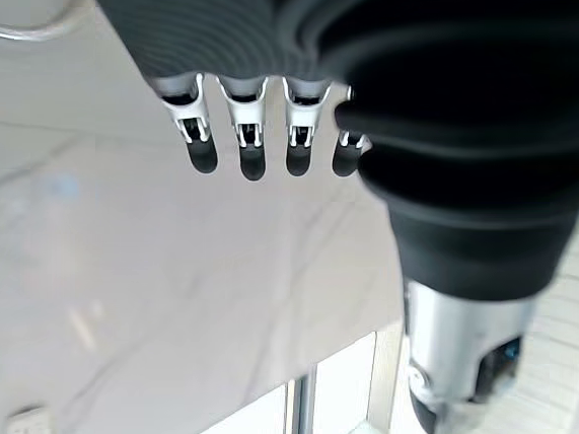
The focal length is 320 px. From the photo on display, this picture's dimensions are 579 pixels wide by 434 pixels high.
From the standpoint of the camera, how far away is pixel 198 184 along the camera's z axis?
0.787m

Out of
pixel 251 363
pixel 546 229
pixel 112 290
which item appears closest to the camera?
pixel 546 229

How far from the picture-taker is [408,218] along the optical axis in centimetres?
5.8

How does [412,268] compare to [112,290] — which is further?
[112,290]

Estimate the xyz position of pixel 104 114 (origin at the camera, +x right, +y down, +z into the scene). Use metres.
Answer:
(-0.364, -0.201, 0.640)

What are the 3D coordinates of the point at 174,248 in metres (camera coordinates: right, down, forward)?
(-0.281, 0.079, 0.767)

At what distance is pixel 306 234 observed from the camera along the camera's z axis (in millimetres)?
1071

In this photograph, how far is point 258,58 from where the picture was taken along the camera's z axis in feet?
0.240

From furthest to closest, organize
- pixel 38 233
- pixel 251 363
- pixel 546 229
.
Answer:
pixel 251 363 > pixel 38 233 > pixel 546 229

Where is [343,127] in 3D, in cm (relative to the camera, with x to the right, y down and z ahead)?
(1.1, -1.9, 6.7)

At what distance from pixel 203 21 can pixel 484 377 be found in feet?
0.309

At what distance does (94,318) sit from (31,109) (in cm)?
42.1

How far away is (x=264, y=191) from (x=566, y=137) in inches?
34.93

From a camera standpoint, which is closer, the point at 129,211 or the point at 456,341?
the point at 456,341

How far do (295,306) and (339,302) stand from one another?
252 millimetres

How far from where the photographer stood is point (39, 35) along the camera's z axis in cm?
56.0

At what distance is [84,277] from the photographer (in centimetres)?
64.9

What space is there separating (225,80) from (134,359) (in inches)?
31.99

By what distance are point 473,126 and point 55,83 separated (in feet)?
2.410

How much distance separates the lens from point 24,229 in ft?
1.895

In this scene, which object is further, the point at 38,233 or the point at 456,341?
the point at 38,233

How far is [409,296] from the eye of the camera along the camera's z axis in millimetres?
68

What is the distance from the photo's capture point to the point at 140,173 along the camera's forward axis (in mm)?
696
